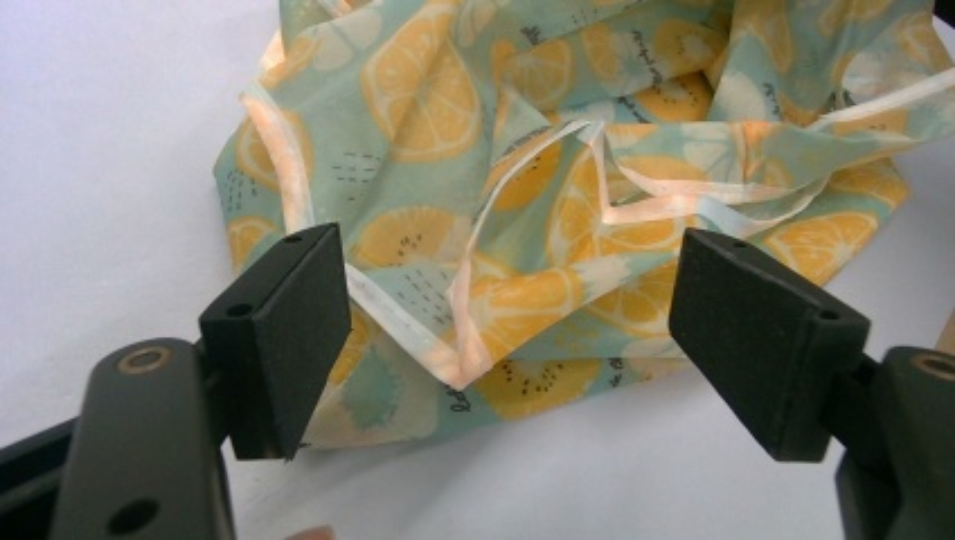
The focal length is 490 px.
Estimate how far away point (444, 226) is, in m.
0.15
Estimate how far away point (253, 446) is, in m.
0.08
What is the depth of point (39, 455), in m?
0.06
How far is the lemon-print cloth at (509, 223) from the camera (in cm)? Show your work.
Physical size: about 22.7 cm
Edge pixels: (228, 223), (879, 223)
Apparent size = 879 - 228 = 651 px
Depth = focal length * physical size / apparent size = 490 * 22.7 / 651 = 17.1 cm
